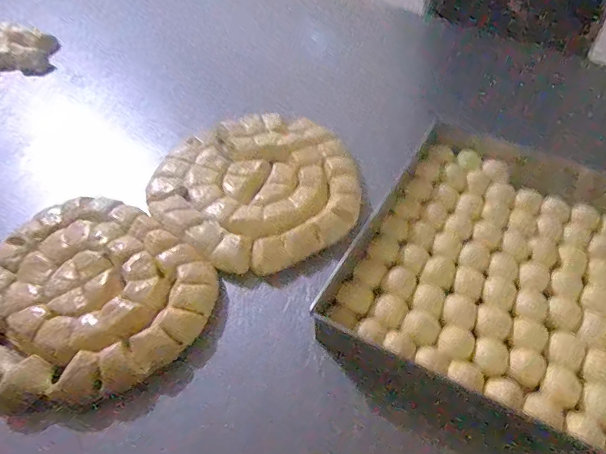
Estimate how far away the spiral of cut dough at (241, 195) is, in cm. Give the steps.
Endpoints: (145, 196), (363, 196)
Real size ≈ 32.7 cm
Size in the image = 363 − 145 = 218 px
Focal length ≈ 420 px
Depth = focal length × real size ÷ size in the image = 420 × 32.7 ÷ 218 = 63.0 cm
